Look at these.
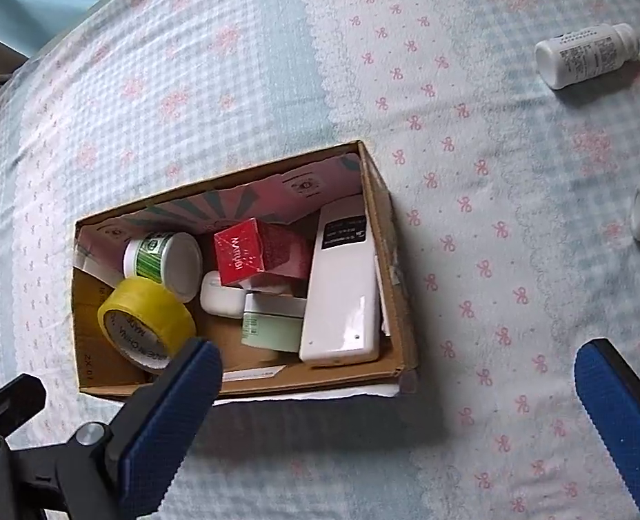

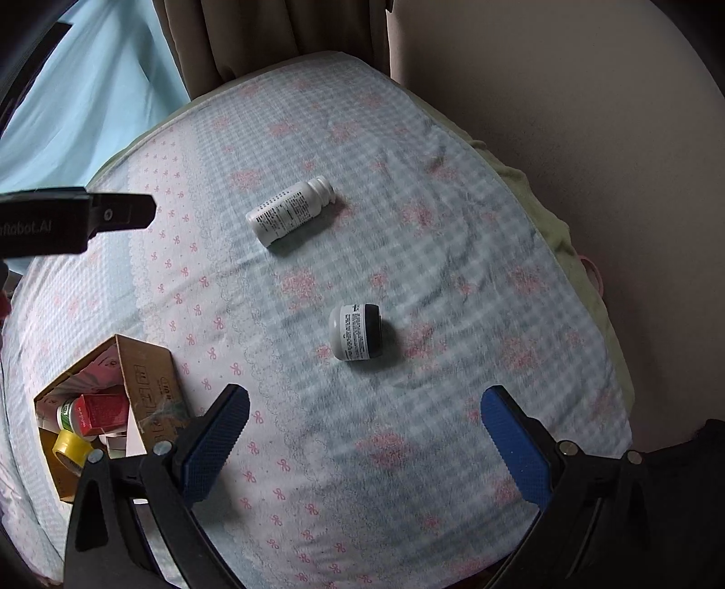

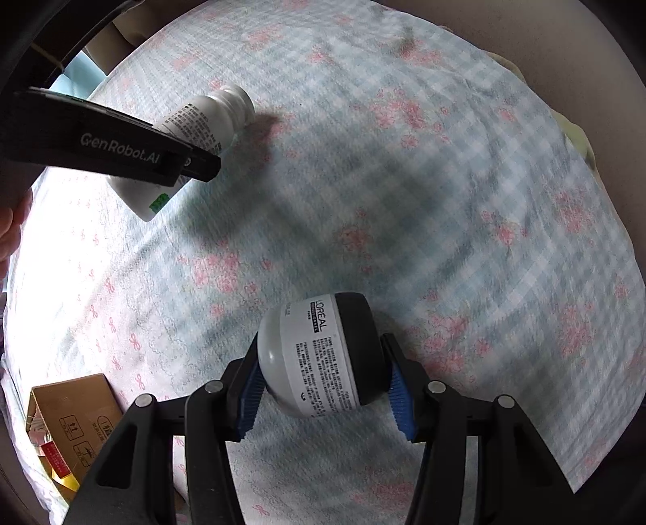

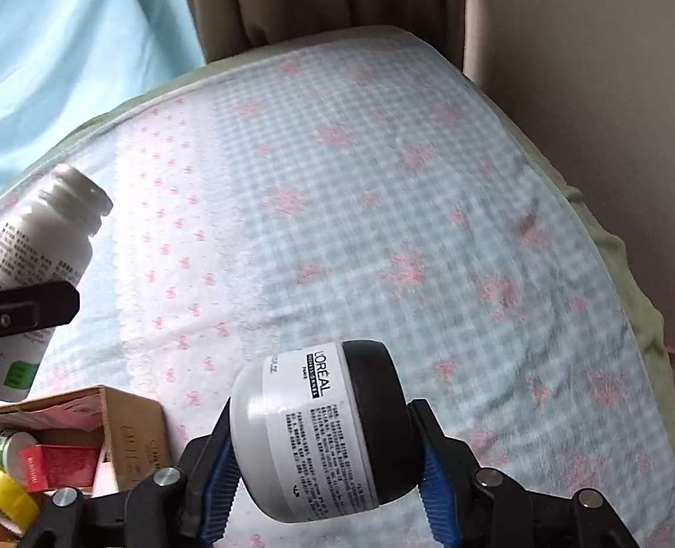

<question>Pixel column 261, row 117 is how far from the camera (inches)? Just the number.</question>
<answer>19.3</answer>
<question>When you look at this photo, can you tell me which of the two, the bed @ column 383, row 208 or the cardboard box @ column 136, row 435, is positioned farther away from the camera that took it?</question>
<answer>bed</answer>
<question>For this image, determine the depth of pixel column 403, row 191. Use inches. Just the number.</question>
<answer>15.9</answer>
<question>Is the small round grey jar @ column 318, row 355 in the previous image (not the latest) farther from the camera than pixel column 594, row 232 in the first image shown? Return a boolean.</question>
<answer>false</answer>
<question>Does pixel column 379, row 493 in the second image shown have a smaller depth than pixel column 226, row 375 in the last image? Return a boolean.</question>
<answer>true</answer>
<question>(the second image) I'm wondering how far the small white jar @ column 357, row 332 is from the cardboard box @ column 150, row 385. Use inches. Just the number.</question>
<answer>9.3</answer>
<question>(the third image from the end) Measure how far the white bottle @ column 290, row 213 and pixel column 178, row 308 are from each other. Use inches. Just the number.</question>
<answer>7.8</answer>
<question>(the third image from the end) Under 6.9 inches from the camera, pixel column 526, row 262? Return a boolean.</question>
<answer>false</answer>
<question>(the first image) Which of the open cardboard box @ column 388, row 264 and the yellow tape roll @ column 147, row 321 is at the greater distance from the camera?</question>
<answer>yellow tape roll</answer>
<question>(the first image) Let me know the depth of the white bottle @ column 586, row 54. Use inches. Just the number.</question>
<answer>11.5</answer>
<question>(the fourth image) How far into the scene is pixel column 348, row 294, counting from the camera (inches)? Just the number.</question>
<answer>14.0</answer>
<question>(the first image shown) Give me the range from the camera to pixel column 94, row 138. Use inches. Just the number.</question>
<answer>21.8</answer>
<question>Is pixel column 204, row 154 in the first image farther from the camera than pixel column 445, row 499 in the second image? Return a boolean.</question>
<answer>true</answer>
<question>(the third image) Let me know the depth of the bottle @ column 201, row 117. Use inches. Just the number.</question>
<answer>4.6</answer>
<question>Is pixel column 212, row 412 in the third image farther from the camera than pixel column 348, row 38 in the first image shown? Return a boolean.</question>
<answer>false</answer>
